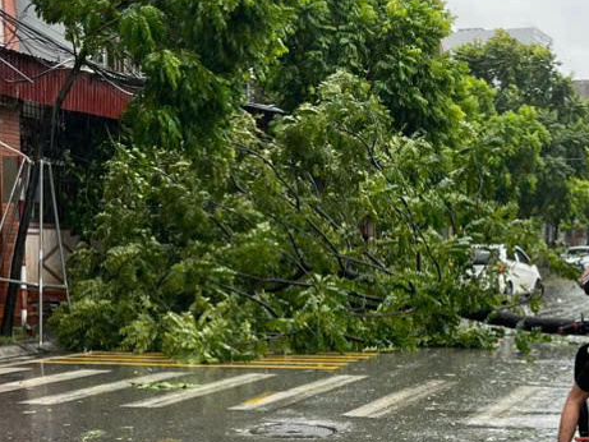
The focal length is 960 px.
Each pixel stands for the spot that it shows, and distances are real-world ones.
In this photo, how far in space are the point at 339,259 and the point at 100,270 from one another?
384 centimetres

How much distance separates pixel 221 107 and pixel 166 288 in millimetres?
2852

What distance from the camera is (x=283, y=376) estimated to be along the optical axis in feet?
38.9

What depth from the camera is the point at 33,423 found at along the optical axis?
8810mm

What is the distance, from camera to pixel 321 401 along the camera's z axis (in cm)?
989

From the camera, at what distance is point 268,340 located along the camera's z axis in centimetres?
1421

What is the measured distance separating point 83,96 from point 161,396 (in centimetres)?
992

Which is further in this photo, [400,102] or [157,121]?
[400,102]

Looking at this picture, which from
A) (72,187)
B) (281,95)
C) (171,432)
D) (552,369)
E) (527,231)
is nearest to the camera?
(171,432)

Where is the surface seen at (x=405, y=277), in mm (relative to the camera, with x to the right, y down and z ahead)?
(1714, 873, 14840)

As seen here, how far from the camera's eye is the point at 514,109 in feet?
148

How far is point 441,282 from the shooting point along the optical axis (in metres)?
14.8

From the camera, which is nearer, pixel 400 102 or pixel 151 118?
pixel 151 118

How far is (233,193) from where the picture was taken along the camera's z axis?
15.9 meters

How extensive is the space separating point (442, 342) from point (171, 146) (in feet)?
17.0

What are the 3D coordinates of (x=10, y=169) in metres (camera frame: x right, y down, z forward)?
(-5.18, -0.97, 18.28)

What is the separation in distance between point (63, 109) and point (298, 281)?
6535mm

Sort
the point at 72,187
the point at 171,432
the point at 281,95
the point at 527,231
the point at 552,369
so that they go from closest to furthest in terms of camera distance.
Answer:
the point at 171,432
the point at 552,369
the point at 527,231
the point at 72,187
the point at 281,95

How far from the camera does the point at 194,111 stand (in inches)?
582

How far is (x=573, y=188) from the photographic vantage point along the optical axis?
43874mm

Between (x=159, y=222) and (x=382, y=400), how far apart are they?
686cm

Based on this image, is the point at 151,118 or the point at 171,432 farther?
the point at 151,118

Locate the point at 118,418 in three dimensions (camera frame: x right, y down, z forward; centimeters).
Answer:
(-157, 176, 901)
